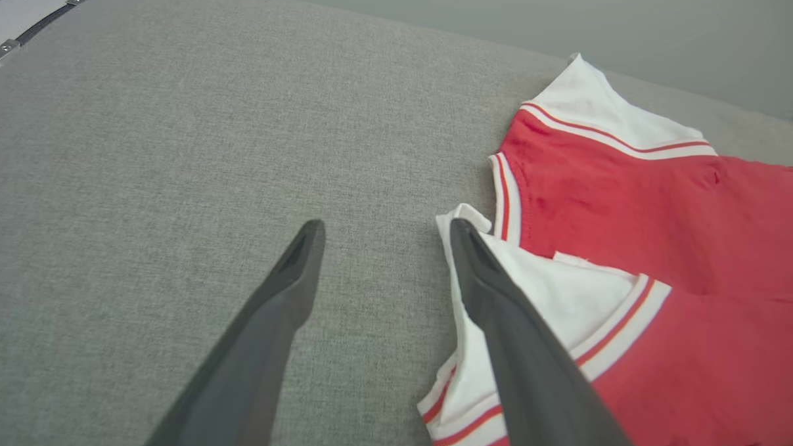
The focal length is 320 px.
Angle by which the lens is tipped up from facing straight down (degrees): 30
